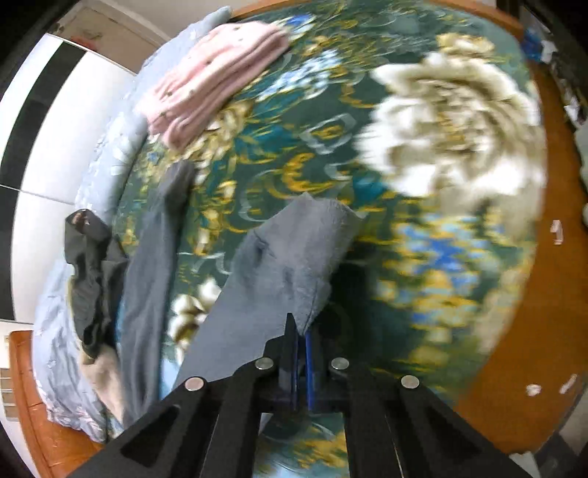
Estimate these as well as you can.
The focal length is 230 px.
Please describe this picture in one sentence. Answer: A black gripper is holding up a piece of grey cloth over a bed with a dark green floral cover, with other clothes and a folded pink item lying nearby.
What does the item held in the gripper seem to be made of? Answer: Soft grey fabric
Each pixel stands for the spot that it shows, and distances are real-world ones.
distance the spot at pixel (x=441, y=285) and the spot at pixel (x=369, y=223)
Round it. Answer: 3 in
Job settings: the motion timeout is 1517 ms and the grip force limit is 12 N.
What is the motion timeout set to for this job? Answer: 1517 ms
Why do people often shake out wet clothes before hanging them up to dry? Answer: Shaking them out loosens creases and helps them dry with fewer wrinkles.
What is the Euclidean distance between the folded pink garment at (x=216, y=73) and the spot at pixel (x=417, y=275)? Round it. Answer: 16 in
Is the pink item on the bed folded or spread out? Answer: The pink item is folded.
